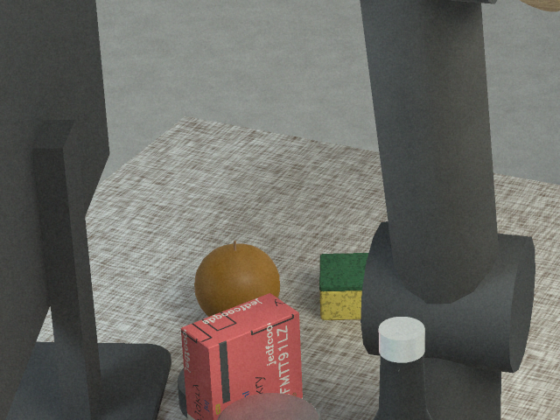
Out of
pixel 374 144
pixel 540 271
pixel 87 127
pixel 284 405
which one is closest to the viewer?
pixel 284 405

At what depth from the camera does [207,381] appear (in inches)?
58.61

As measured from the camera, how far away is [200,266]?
1819 mm

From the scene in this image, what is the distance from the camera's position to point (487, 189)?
139.5 cm

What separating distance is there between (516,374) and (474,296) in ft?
1.034

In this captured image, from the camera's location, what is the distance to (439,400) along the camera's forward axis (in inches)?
59.18

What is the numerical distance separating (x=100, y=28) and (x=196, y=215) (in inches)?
107.73

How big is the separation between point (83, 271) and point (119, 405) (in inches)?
5.50

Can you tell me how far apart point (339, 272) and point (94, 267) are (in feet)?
0.886

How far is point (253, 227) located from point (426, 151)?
27.16 inches

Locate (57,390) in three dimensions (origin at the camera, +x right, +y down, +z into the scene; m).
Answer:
(-0.202, 0.164, 1.731)

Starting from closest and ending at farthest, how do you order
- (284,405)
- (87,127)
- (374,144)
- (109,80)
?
(284,405), (87,127), (374,144), (109,80)

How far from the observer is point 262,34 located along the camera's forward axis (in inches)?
182.72

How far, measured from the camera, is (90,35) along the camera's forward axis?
5.889 feet

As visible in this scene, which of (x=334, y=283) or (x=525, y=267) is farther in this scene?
(x=334, y=283)

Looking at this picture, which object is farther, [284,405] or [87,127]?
[87,127]

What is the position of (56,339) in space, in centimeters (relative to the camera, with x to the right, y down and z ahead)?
(-19.3, 11.2, 164.3)

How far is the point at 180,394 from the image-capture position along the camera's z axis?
170.0 centimetres

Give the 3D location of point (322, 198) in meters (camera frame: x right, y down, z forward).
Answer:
(0.046, -0.013, 2.068)

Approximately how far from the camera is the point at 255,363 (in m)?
1.505

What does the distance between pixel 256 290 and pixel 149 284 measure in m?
0.162

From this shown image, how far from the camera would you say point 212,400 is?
4.895 ft
